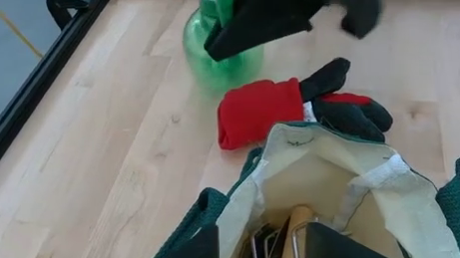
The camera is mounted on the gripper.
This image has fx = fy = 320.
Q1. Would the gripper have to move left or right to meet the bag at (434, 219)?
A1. Right

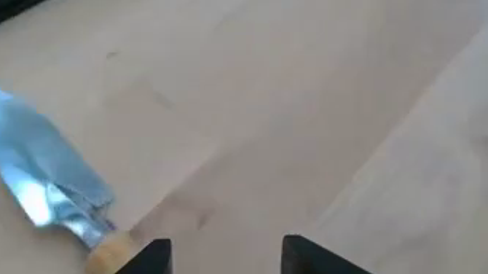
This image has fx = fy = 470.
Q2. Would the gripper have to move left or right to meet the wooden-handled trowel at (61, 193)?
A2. Left

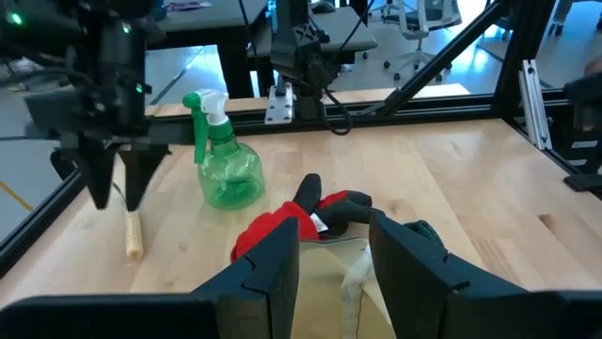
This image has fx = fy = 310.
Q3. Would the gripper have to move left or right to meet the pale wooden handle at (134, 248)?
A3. Left

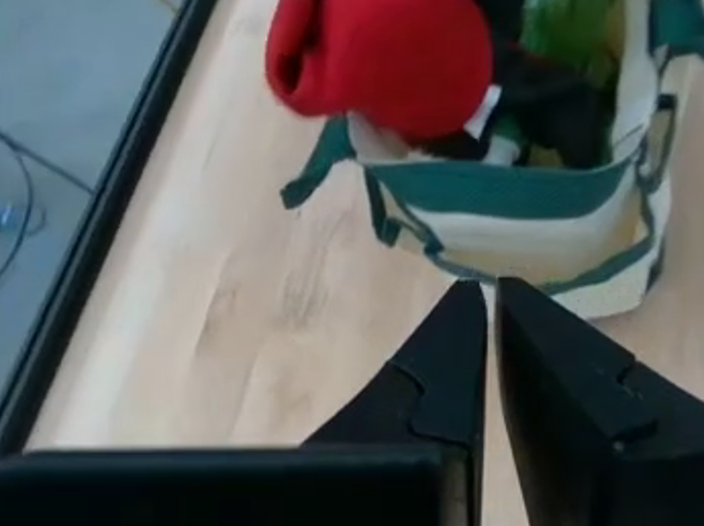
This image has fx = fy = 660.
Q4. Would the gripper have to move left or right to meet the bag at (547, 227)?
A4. Right

